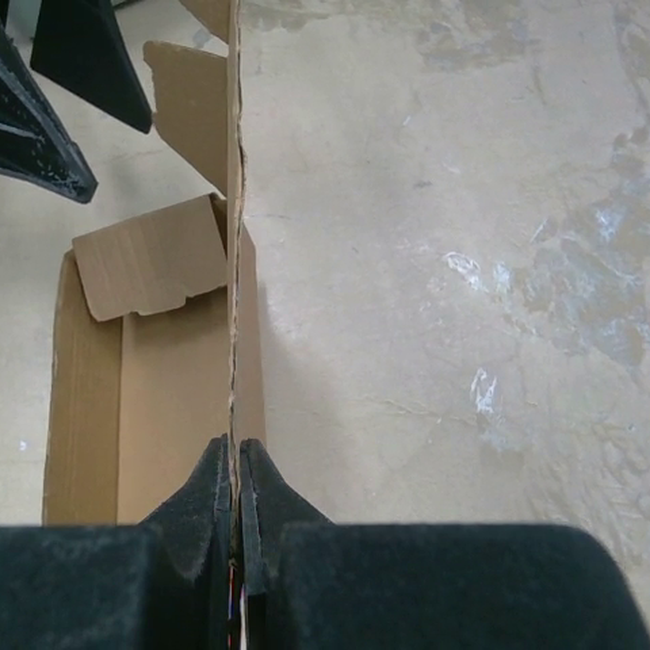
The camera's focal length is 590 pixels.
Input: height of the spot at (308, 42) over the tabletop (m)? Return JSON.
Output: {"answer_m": 0.000}
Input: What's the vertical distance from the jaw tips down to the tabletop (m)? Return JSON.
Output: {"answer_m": 0.171}
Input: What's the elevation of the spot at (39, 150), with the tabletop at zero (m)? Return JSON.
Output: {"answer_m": 0.122}
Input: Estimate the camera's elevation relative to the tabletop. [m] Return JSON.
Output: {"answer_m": 0.315}
